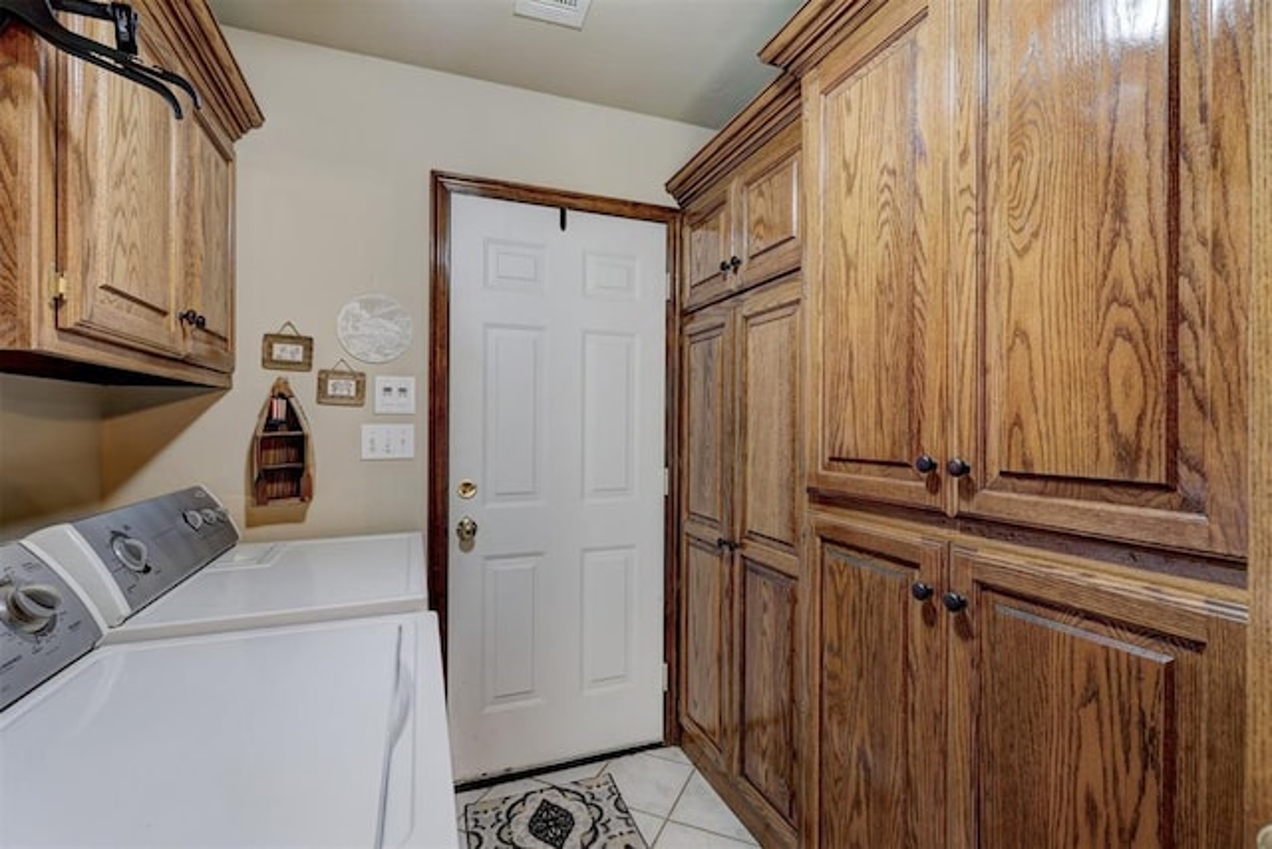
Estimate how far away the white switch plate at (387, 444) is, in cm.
190.5
